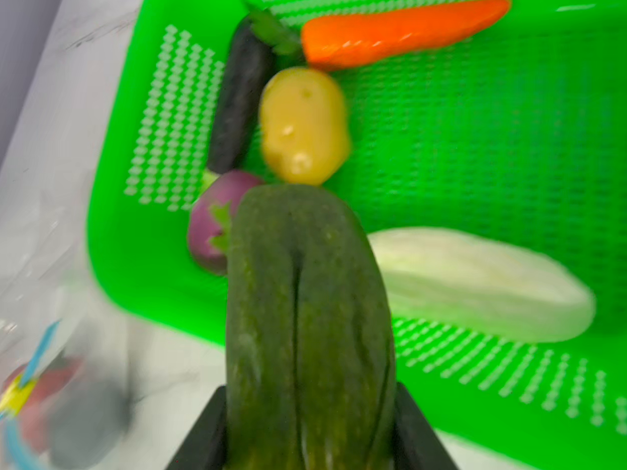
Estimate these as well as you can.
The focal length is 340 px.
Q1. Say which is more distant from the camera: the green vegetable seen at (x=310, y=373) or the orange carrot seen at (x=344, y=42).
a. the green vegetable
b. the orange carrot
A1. b. the orange carrot

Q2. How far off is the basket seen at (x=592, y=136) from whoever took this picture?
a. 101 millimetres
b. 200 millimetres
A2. b. 200 millimetres

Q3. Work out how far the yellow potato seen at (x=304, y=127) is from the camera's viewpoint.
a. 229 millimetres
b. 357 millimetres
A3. a. 229 millimetres

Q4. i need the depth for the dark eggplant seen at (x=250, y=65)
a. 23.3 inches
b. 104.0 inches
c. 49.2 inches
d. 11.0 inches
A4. d. 11.0 inches

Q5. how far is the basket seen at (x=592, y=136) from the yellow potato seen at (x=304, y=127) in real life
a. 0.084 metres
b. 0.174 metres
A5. b. 0.174 metres

